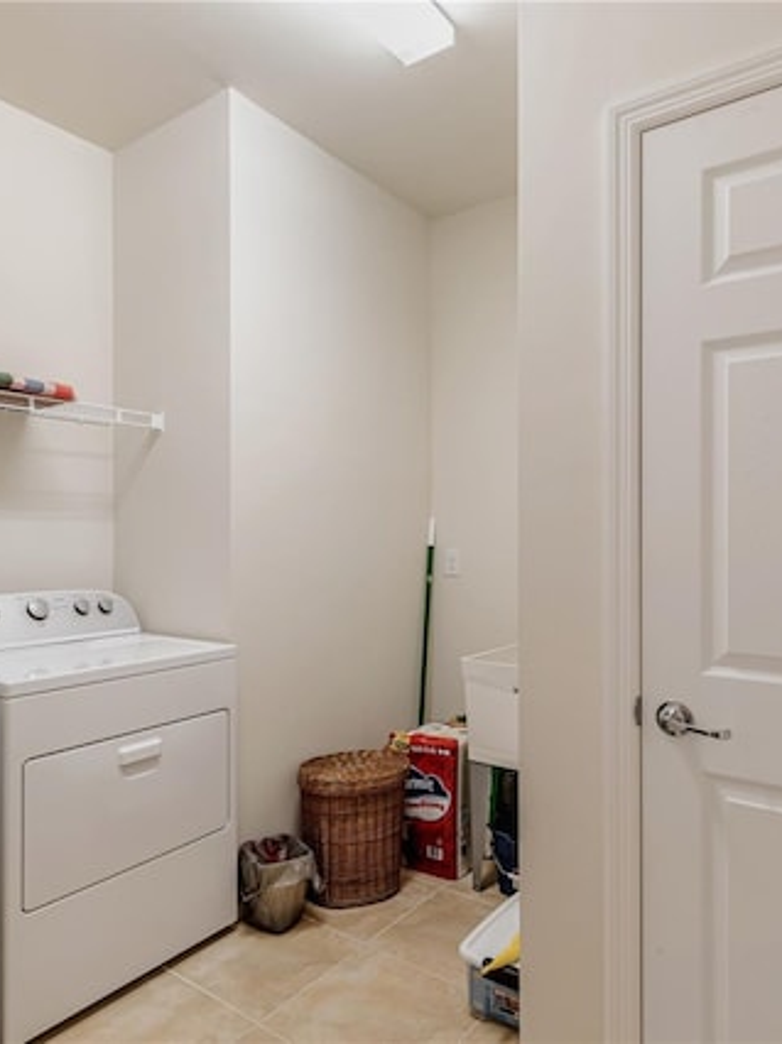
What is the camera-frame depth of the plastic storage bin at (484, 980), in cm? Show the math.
Opposite edges: (516, 895), (515, 1032)
Real size across the line of sight ~ 34.7 cm
Apparent size = sqrt((516 - 515)**2 + (1032 - 895)**2) = 137 px
Focal length ~ 830 px
Distance = focal length * real size / apparent size = 830 * 34.7 / 137 = 210.2 cm
